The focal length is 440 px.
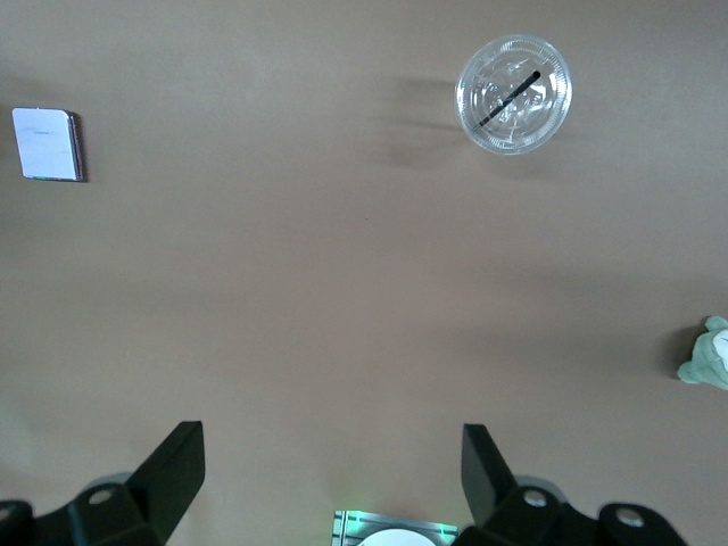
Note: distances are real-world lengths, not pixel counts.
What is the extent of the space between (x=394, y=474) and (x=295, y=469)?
0.154 meters

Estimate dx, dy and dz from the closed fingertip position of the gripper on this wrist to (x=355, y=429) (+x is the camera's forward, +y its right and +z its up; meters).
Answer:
(0.492, -0.006, -0.171)

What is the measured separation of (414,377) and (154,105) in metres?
0.495

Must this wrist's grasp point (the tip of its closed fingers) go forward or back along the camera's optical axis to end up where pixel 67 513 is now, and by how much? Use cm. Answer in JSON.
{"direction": "back", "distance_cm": 6.2}

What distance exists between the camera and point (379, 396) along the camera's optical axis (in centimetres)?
63.8

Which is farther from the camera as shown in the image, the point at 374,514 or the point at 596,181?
the point at 374,514

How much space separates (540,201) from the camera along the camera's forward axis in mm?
543

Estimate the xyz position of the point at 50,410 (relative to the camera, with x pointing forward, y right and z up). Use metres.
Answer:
(0.691, -0.501, -0.215)

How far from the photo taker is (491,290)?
580 millimetres

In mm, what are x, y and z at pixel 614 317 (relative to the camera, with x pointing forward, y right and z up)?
(577, 327, -57)

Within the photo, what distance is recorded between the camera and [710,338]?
544 mm

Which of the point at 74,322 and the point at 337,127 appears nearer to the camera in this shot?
the point at 337,127

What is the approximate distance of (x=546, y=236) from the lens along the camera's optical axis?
1.819 feet

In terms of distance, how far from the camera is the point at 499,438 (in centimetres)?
64.1

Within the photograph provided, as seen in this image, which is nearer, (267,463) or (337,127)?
(337,127)

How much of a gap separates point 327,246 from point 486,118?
0.870 ft

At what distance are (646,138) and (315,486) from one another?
2.186 feet

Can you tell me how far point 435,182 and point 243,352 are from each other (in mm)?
357

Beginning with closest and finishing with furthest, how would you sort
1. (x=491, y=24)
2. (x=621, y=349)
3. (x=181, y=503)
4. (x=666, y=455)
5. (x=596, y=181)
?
(x=181, y=503) → (x=491, y=24) → (x=596, y=181) → (x=621, y=349) → (x=666, y=455)

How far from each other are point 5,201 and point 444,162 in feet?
1.955

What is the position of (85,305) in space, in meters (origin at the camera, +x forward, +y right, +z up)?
(0.634, -0.408, -0.045)

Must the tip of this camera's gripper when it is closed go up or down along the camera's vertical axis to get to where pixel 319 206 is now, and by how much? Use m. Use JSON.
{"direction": "up", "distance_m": 0.148}

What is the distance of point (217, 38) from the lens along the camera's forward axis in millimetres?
519

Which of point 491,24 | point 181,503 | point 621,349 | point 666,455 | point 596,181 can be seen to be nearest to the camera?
point 181,503

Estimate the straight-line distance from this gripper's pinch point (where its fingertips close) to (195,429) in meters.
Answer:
0.051

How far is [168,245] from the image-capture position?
1.962 ft

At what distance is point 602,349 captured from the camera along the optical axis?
0.591 m
